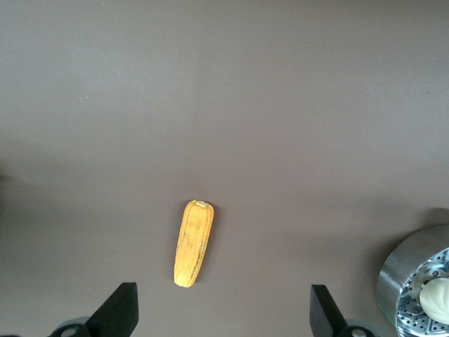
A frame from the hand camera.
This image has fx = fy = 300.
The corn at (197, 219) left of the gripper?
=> yep
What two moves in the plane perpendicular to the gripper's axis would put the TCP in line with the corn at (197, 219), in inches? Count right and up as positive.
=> [-2.6, -1.3]
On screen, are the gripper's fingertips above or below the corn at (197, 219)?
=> below
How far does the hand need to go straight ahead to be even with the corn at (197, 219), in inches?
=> 12.4
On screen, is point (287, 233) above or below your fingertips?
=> above
